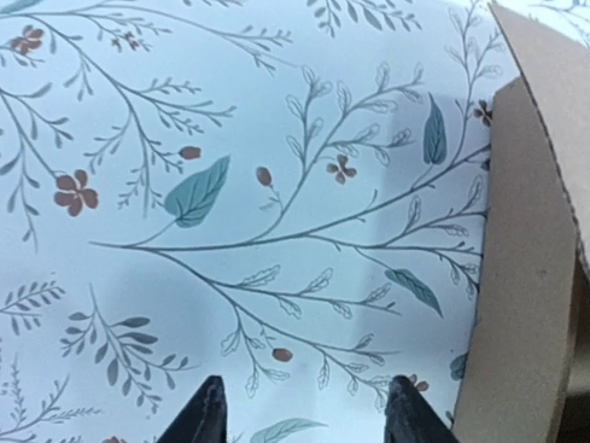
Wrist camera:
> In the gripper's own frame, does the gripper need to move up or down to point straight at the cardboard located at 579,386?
down
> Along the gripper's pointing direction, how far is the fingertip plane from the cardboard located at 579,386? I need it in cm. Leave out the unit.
5.0
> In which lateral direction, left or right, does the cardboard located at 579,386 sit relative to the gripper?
right
